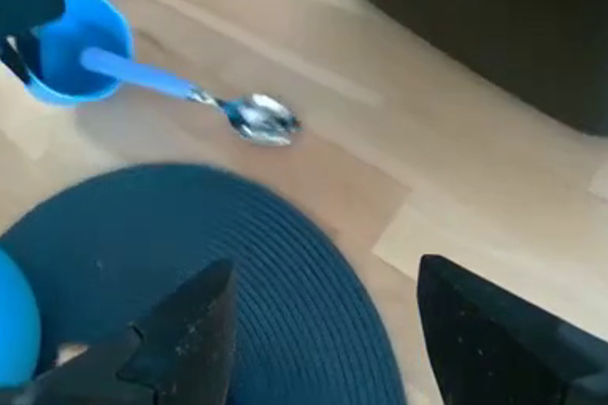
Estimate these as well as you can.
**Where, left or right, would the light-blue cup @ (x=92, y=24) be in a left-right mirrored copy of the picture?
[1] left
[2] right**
2

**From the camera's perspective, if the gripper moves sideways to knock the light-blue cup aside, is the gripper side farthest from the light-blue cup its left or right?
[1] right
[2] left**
1

